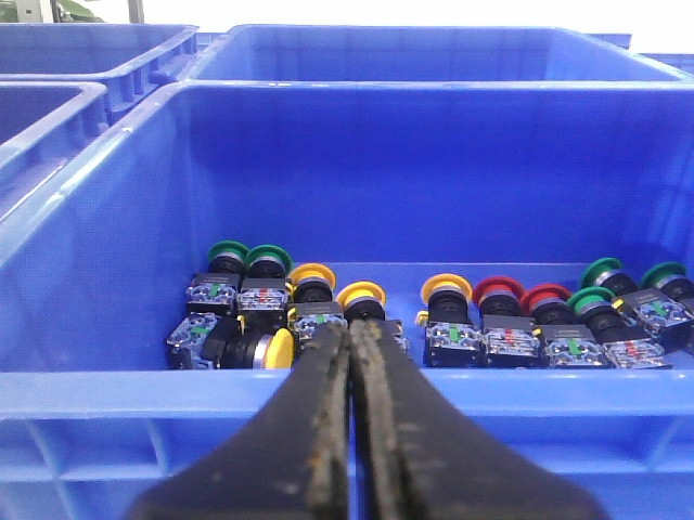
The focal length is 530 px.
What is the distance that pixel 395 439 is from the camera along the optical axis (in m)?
0.073

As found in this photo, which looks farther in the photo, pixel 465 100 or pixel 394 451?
pixel 465 100

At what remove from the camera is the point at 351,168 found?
0.431 m

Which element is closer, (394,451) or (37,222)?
(394,451)

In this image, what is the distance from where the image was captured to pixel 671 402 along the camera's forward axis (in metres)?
0.142

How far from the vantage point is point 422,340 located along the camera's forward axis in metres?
0.392

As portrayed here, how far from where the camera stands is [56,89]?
389 mm

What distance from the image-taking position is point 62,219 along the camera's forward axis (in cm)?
22.6

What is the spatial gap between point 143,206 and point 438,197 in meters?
0.237

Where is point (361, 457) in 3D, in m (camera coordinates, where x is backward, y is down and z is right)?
(-0.100, 0.041, 0.003)

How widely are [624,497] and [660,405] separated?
0.053 metres

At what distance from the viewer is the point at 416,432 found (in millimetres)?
74

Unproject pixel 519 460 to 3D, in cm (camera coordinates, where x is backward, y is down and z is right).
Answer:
(-6.8, 2.8, 2.2)

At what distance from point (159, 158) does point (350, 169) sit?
0.496 ft

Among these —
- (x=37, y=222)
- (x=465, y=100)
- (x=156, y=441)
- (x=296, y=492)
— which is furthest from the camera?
(x=465, y=100)

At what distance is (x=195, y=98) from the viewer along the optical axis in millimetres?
396

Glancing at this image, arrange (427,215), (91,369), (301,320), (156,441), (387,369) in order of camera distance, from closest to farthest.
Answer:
(387,369) < (156,441) < (91,369) < (301,320) < (427,215)

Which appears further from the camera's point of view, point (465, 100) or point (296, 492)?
point (465, 100)

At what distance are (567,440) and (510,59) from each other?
63.9cm

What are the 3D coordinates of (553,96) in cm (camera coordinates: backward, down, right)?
(-41.0, -10.7, 15.8)

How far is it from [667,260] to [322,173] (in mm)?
304

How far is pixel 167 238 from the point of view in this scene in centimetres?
35.5

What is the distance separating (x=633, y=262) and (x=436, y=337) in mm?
234
